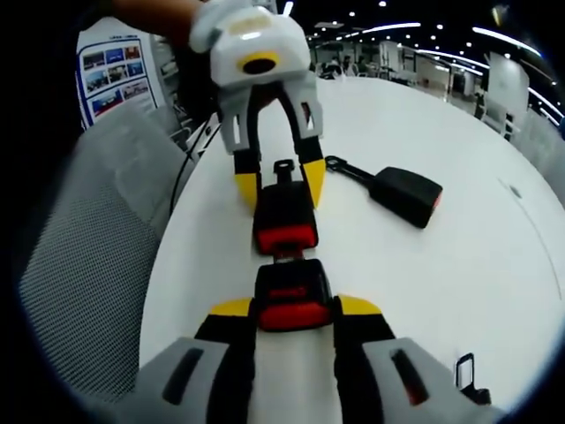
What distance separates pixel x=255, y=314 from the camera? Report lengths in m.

0.094 m.

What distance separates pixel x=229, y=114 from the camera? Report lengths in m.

0.148 m.

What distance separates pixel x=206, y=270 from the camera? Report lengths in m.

0.153 m.

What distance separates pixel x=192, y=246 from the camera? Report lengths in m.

0.174 m.

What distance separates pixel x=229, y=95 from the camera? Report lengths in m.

0.138 m.

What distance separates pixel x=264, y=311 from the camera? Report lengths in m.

0.102 m.

